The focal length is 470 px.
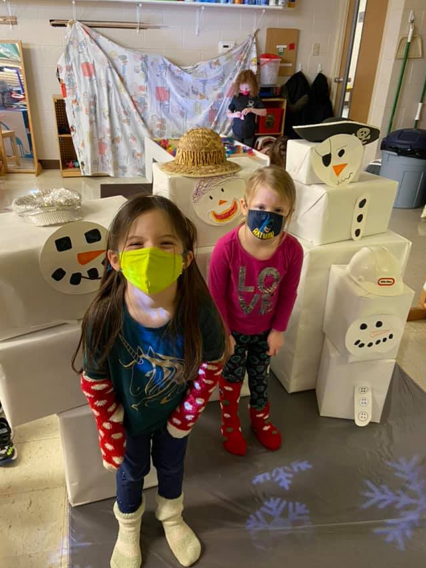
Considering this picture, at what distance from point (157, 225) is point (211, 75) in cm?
436

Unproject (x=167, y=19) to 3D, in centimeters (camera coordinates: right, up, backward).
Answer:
(-45, 262, -462)

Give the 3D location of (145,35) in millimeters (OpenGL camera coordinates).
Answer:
(-672, 2475, -4630)

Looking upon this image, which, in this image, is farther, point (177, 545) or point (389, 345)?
point (389, 345)

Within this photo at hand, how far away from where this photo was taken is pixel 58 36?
14.6 feet

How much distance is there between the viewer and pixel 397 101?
170 inches

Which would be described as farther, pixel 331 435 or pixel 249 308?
pixel 331 435

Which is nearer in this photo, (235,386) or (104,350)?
(104,350)

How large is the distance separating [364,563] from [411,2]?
4382mm

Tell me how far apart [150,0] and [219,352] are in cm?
438

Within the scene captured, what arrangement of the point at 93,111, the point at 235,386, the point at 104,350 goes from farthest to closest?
the point at 93,111, the point at 235,386, the point at 104,350

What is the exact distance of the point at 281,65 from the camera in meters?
5.01

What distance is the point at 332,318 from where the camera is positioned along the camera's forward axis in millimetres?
1641

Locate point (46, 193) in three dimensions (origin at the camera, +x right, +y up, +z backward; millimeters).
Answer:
(-448, 244, -1246)

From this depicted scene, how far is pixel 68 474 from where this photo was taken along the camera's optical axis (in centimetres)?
132

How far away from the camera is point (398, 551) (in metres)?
1.28

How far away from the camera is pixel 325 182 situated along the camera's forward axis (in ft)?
5.21

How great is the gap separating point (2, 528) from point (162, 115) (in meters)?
4.24

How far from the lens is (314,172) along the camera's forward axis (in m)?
1.61

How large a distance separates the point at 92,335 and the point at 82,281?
0.73ft

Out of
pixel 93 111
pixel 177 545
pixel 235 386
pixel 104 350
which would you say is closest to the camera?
pixel 104 350

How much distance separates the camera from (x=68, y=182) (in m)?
4.59

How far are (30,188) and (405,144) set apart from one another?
10.9ft
